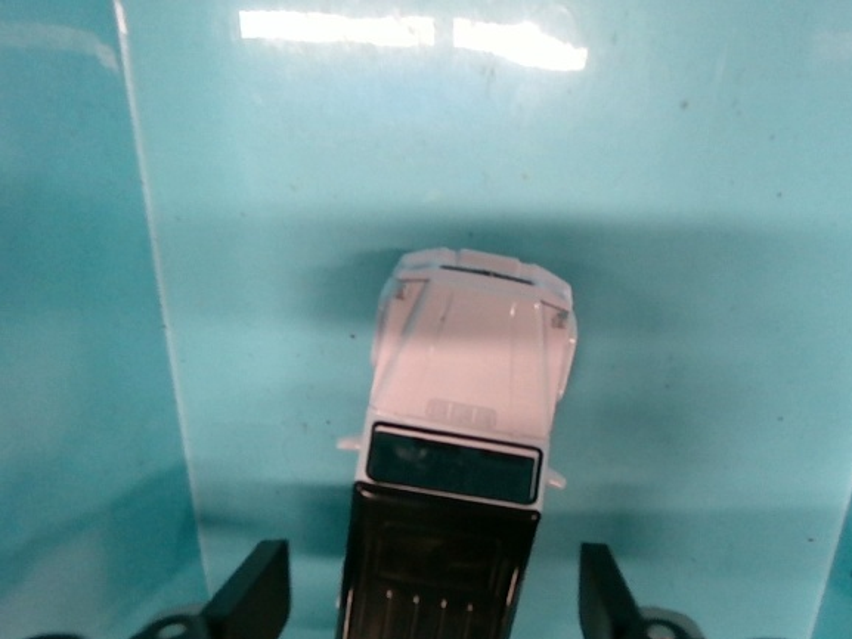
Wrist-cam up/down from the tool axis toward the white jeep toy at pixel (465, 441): Up
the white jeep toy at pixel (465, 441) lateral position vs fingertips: Right 0.8 cm
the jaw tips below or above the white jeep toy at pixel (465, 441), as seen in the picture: Below
